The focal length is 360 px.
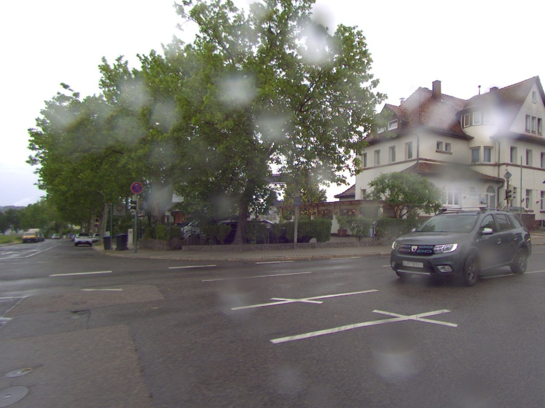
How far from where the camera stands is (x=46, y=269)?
433 inches

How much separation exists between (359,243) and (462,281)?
35.7 feet

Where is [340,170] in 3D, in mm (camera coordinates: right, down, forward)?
(3425, -1639, 17922)

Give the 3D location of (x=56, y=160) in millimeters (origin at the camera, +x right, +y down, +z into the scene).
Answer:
(-11594, -2232, 20227)

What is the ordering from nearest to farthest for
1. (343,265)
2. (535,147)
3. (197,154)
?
(343,265), (197,154), (535,147)

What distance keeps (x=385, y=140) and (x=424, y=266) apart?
27466 millimetres

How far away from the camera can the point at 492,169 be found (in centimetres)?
3026

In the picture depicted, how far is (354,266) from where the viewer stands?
10.1 m

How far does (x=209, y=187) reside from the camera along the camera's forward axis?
17.4 meters

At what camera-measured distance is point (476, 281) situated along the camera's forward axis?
708 centimetres

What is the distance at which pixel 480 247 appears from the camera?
720 cm

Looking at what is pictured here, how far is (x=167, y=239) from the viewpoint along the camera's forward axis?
20451mm

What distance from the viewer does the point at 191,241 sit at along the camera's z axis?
62.7 ft

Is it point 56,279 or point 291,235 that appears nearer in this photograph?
point 56,279

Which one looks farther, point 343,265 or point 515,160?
point 515,160

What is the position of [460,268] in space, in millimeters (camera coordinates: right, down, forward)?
(3689, 1219, 6769)

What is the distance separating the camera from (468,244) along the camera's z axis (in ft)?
22.3

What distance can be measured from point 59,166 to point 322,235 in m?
15.3

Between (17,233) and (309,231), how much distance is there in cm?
8460

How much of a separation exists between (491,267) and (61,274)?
11204 mm

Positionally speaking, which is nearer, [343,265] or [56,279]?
[56,279]

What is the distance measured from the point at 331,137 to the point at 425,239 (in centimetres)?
849

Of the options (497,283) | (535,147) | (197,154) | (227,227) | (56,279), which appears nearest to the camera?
(497,283)
